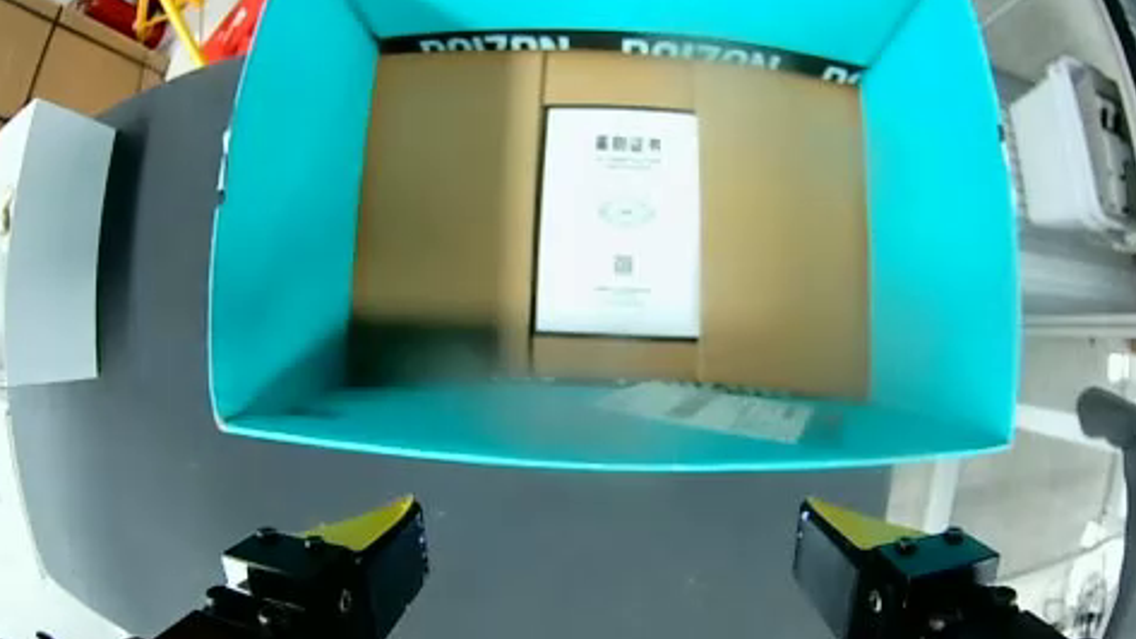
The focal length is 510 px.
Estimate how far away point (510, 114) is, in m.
0.34
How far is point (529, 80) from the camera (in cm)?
34.2
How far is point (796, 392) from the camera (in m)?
0.34
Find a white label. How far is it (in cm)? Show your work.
Pixel: (620, 265)
Edge pixels: (541, 219), (697, 225)
Span in pixels = sqrt((697 - 541)^2 + (225 - 219)^2) = 156 px
Physical span ≈ 10.9 cm
Depth = focal length * physical span / span in pixels = 510 * 10.9 / 156 = 35.6 cm
